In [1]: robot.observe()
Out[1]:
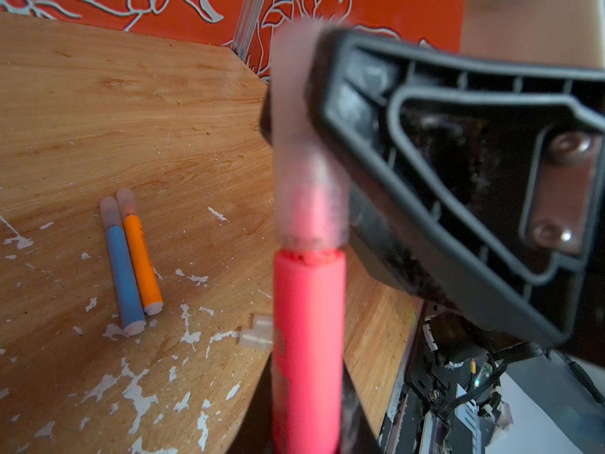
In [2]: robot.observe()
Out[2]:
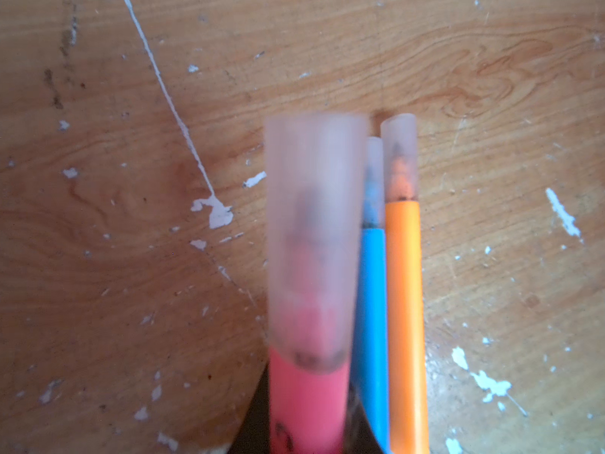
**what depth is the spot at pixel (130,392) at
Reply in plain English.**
That's 97 millimetres.

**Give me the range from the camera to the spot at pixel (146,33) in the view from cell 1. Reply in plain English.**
Around 529 millimetres.

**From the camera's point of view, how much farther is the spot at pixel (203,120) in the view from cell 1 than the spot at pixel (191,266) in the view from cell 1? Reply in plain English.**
156 millimetres.

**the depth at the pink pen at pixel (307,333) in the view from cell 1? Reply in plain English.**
Somewhere near 50 millimetres.

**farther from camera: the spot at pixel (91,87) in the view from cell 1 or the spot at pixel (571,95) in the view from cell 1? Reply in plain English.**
The spot at pixel (91,87) in the view from cell 1 lies farther out.

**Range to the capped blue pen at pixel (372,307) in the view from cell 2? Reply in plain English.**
Roughly 100 millimetres from the viewpoint.

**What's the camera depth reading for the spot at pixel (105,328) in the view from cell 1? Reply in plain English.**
Close to 208 millimetres.

